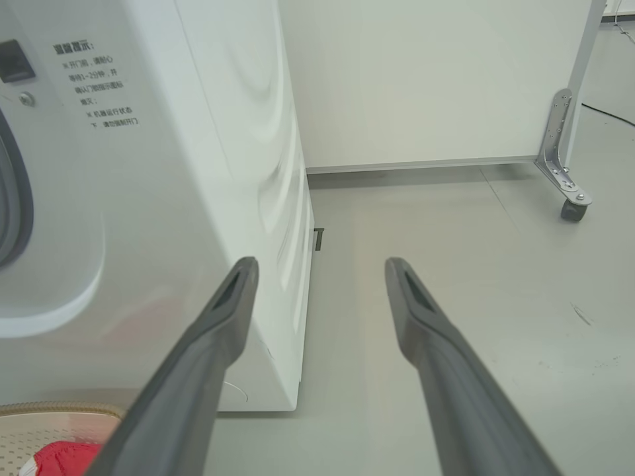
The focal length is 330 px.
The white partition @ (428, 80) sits 26.4 inches from the camera.
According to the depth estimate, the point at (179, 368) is 2.5 inches from the camera.
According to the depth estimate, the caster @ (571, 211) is 26.5 inches from the camera.
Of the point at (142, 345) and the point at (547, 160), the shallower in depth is the point at (142, 345).
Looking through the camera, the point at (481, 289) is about 22.6 inches away.
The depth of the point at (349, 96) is 27.7 inches.
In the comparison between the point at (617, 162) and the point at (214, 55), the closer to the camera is the point at (214, 55).
